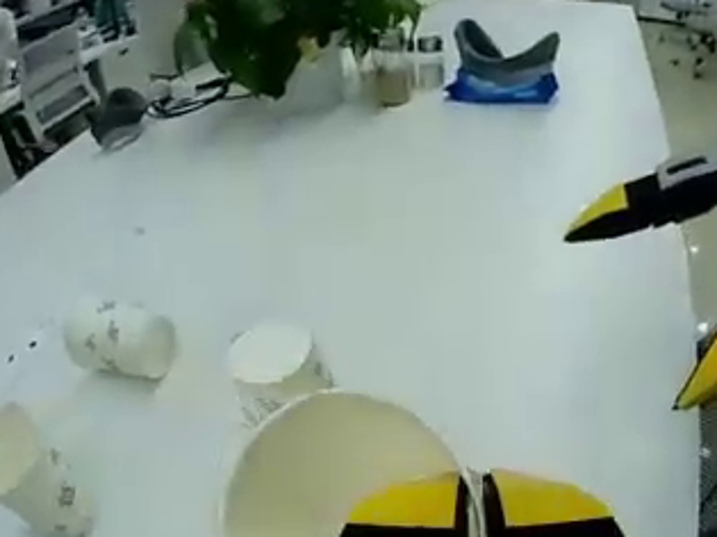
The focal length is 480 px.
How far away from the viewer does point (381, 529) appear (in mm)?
90

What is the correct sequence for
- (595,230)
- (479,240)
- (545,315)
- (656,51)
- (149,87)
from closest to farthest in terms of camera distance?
(595,230) < (545,315) < (479,240) < (149,87) < (656,51)

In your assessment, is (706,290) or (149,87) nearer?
(149,87)

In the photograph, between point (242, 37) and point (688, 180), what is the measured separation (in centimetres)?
65.1

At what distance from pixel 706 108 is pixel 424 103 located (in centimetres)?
279.1

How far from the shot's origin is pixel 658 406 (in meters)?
0.27

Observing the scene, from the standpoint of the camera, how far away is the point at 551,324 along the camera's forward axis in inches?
13.74

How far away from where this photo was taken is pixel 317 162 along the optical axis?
2.090 feet

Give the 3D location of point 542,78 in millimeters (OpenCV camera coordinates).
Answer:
(282, -303, 679)

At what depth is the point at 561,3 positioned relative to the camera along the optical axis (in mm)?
1471

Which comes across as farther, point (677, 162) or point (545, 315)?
point (545, 315)

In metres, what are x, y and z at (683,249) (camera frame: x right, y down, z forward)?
(0.304, -0.016, 0.379)

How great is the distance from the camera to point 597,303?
35.4 centimetres

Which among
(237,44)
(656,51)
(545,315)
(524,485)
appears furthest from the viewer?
(656,51)

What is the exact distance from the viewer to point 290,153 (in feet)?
2.21

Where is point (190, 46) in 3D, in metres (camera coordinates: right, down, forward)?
(-0.280, -0.334, 0.666)

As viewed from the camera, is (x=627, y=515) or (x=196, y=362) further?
(x=196, y=362)

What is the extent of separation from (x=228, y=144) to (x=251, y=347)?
55.0 centimetres

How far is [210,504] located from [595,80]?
0.86 m

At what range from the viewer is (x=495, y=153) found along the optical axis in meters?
0.58

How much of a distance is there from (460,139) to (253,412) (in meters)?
0.48

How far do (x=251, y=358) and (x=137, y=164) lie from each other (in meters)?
0.64

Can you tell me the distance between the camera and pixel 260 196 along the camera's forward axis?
58.9 cm
